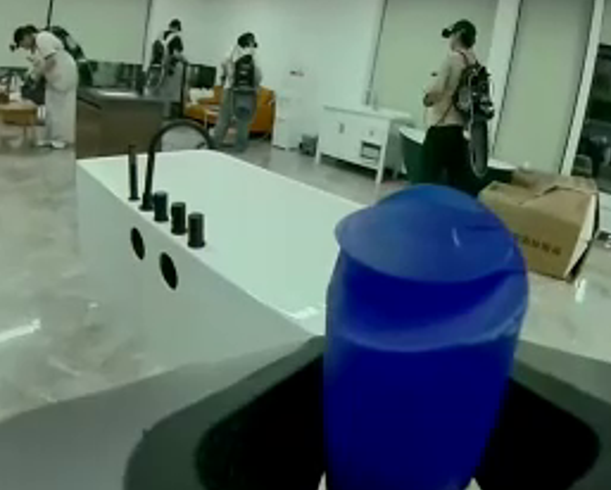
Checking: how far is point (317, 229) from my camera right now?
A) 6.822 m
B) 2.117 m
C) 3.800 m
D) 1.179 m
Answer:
D
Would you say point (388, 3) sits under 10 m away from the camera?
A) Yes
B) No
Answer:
A
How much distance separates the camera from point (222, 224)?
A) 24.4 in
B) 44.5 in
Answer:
B
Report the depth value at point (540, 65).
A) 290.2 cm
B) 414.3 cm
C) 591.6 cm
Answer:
A
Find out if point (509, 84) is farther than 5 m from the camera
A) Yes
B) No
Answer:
B
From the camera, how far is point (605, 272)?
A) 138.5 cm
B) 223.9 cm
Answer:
B
